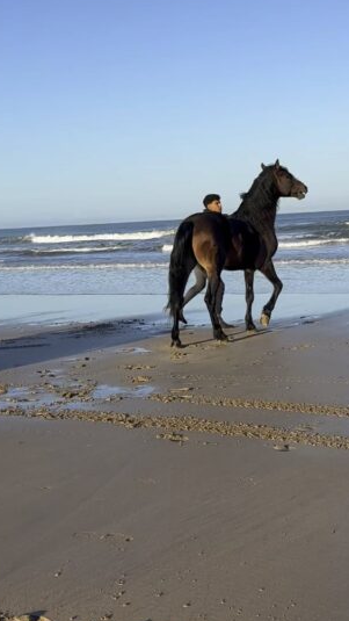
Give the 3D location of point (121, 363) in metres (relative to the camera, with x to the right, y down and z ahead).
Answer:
(-0.54, 0.54, 8.39)

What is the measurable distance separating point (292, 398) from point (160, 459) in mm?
1794

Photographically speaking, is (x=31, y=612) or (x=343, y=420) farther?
(x=343, y=420)

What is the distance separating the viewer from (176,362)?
8358 mm

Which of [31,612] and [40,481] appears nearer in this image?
[31,612]

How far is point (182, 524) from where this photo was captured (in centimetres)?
380

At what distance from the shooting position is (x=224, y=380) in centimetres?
730

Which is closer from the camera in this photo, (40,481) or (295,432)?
(40,481)

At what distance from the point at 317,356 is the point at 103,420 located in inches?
115

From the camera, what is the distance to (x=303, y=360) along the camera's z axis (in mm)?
8027

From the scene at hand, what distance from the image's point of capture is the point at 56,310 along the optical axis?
13.8 m

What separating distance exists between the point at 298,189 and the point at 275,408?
17.0 feet

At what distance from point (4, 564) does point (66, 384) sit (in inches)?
158

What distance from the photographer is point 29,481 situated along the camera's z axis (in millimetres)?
4599

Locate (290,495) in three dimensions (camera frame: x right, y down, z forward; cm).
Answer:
(57, 91, 413)

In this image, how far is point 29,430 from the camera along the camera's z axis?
5.81 metres

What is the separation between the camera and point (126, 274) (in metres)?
21.4

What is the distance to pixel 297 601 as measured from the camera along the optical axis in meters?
2.96

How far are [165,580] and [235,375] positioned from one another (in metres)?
4.37

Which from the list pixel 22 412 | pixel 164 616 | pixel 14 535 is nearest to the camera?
pixel 164 616

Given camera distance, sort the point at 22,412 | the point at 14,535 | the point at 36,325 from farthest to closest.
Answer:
the point at 36,325 → the point at 22,412 → the point at 14,535

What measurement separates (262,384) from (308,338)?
250cm

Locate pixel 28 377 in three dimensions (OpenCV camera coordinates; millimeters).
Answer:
(-1380, 631, 7874)
